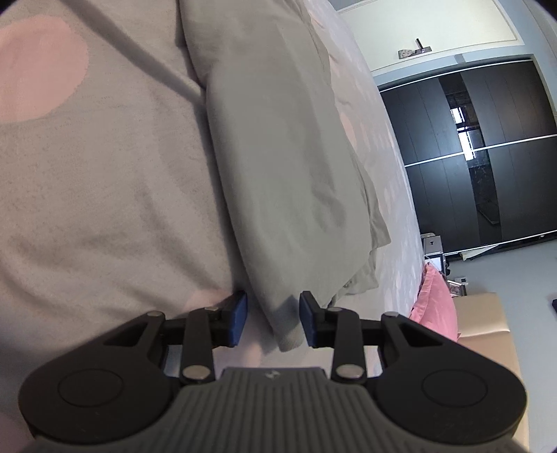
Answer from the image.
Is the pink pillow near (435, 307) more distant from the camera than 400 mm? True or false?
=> True.
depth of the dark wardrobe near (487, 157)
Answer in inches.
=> Roughly 67.9 in.
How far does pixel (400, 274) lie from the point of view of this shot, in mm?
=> Roughly 611 mm.
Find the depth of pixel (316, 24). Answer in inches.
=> Roughly 17.6 in.
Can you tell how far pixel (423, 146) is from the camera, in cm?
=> Roughly 205.8 cm.
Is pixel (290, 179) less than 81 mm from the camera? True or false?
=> False.
